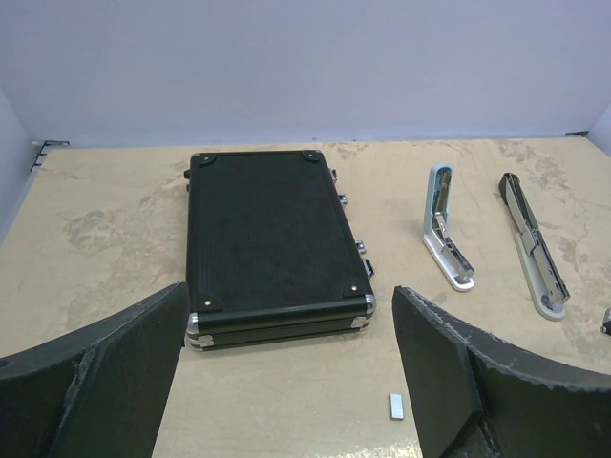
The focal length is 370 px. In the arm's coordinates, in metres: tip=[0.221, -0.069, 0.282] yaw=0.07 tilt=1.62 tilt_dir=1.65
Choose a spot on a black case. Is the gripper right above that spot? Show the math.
Black case: at (279, 272)
Spot straight below the gripper: below the image
Offset right in the image ≈ -0.011 m
Offset up in the image ≈ 0.177 m
Image right, in the arm's axes = (cos(yaw), sin(yaw)) = (cos(0.07), sin(0.07)) = (0.998, 0.070)
Image up, in the arm's axes = (-sin(yaw), cos(yaw)) = (-0.070, 0.998)
Move = offset right * image right + offset up * image up = -0.011 * (0.998, 0.070) + 0.177 * (-0.070, 0.998) = (-0.023, 0.176) m
Goal = tip + move = (0.221, -0.069) + (-0.023, 0.176) = (0.198, 0.107) m
Length of the move = sqrt((-0.023)^2 + 0.176^2) = 0.177 m
Lined up (within 0.02 m)? 0.177 >= 0.02, so no
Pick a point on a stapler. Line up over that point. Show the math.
Stapler: at (440, 243)
Spot straight below the gripper: below the image
Offset right in the image ≈ 0.214 m
Offset up in the image ≈ 0.272 m
Image right, in the arm's axes = (cos(yaw), sin(yaw)) = (cos(0.07), sin(0.07)) = (0.998, 0.070)
Image up, in the arm's axes = (-sin(yaw), cos(yaw)) = (-0.070, 0.998)
Move = offset right * image right + offset up * image up = 0.214 * (0.998, 0.070) + 0.272 * (-0.070, 0.998) = (0.195, 0.286) m
Goal = tip + move = (0.221, -0.069) + (0.195, 0.286) = (0.416, 0.217) m
Length of the move = sqrt(0.195^2 + 0.286^2) = 0.346 m
Already lined up (within 0.02 m)? 0.346 >= 0.02, so no
